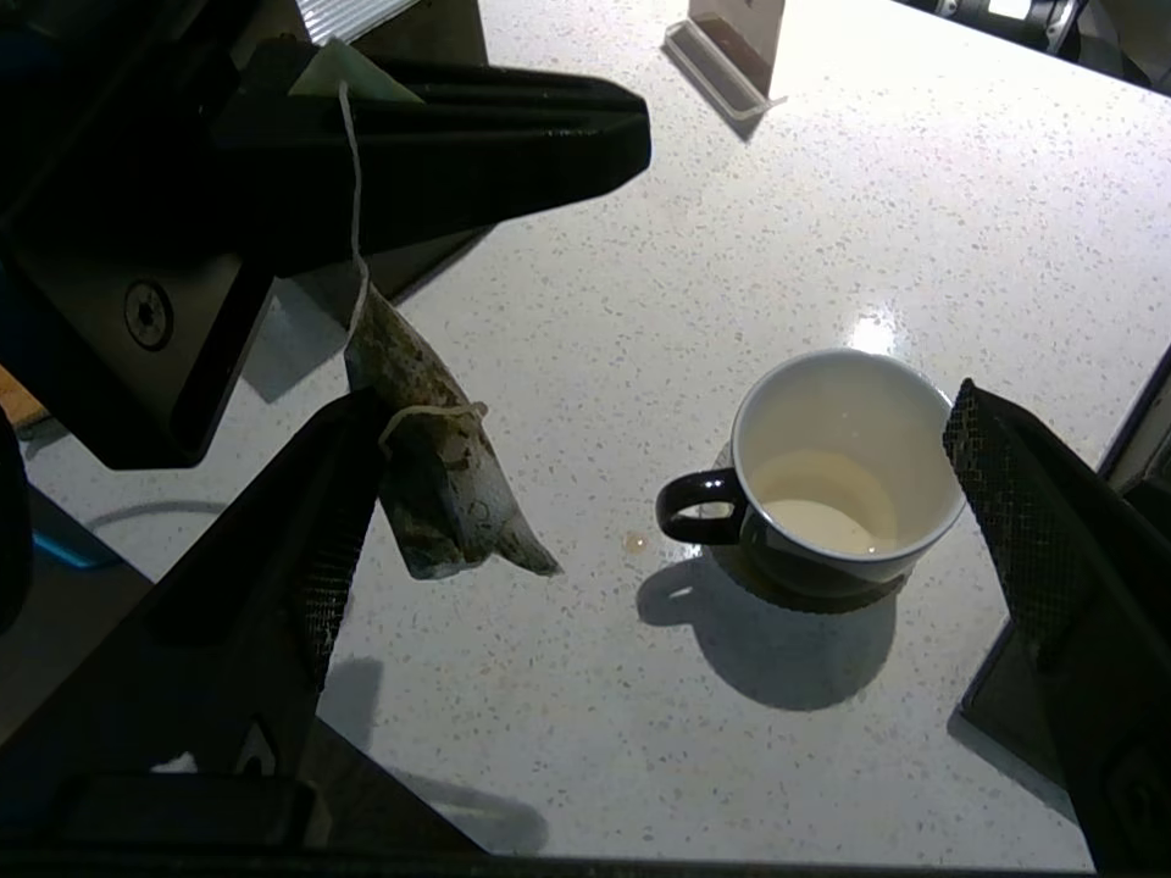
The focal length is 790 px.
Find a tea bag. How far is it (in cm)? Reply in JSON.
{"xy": [426, 446], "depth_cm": 12.1}
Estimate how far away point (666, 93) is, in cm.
54.4
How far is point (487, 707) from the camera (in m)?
0.356
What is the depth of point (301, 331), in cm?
45.3
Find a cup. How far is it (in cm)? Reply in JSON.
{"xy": [837, 489], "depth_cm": 37.1}
